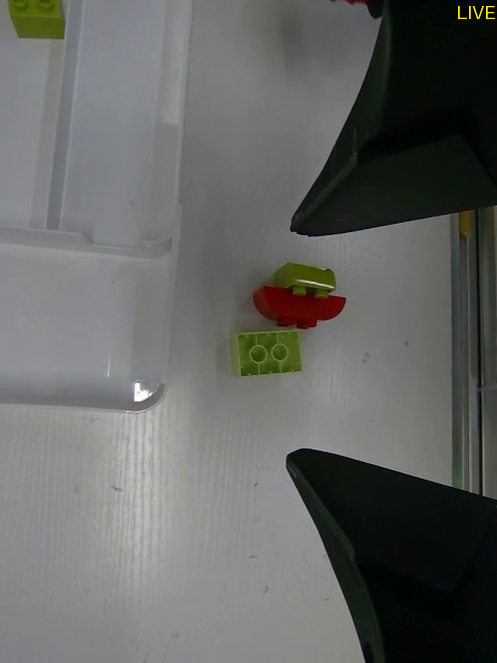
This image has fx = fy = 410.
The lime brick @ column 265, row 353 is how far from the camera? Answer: 289 mm
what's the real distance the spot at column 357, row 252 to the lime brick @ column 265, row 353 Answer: 123 mm
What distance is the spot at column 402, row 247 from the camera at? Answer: 349 mm
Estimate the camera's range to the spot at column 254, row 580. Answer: 293 mm
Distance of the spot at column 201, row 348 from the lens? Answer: 299 mm
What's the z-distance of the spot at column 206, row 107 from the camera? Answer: 317 mm
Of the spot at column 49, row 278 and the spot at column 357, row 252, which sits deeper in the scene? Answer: the spot at column 357, row 252
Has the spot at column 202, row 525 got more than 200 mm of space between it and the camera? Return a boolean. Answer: true
